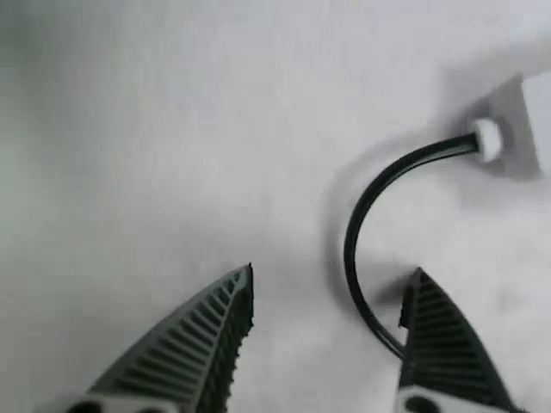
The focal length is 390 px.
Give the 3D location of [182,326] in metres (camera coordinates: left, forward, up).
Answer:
(0.021, 0.098, -0.031)

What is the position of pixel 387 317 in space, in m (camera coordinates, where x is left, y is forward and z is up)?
(-0.044, 0.142, -0.042)

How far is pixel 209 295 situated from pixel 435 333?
58 mm

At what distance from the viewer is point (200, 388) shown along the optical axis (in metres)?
0.08

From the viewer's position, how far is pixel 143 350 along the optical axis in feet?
0.29

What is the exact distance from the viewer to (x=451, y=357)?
0.09 meters

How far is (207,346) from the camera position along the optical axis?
9.3 cm

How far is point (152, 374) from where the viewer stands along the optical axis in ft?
0.28

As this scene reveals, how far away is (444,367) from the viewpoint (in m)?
0.09

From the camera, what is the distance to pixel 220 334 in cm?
9.7

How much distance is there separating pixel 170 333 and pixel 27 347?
11.1 cm

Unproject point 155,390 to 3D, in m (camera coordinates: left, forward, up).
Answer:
(0.023, 0.082, -0.039)

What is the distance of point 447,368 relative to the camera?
87mm

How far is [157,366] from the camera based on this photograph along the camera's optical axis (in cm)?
8.8
